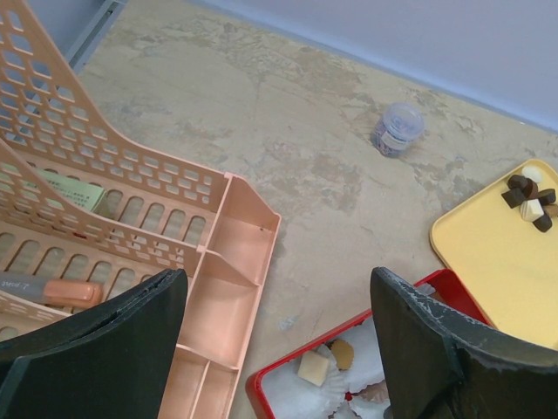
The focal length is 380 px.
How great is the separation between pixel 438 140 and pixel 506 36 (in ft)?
0.638

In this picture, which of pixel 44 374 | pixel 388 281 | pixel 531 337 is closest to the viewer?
pixel 44 374

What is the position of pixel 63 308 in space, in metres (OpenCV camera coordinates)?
(-0.199, 0.092, 0.352)

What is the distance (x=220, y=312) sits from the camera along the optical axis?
0.367 m

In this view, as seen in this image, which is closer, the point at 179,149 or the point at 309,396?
the point at 309,396

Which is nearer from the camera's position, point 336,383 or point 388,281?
point 388,281

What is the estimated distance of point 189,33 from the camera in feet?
1.856

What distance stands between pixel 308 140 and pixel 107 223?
0.293 metres

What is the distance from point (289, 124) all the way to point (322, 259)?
20.1 centimetres

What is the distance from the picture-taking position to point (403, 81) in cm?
63.1

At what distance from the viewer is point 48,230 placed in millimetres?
370

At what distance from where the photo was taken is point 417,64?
645 millimetres

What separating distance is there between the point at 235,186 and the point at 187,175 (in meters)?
0.051

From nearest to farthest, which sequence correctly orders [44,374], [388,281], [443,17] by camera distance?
[44,374], [388,281], [443,17]

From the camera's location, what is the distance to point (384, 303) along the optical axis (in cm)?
12.2

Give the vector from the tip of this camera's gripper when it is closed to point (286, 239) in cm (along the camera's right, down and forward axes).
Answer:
(1.0, 0.9, 29.5)

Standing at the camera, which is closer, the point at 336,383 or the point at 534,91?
the point at 336,383

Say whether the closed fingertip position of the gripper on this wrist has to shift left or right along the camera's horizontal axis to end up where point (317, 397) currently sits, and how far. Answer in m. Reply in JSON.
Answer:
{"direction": "right", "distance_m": 0.039}

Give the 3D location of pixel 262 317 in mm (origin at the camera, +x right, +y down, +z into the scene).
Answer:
(-17, 114, 395)

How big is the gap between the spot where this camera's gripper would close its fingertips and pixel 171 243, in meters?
0.199

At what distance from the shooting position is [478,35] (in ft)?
1.904

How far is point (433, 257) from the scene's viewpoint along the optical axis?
18.79 inches

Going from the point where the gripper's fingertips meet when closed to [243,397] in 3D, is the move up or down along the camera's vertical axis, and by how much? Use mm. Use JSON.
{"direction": "down", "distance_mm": 152}

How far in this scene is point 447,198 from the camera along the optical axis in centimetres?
53.0

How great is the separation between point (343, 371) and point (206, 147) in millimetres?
306

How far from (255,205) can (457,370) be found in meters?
0.337

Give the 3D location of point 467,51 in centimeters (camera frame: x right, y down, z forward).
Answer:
(31.4, -26.3, 60.6)
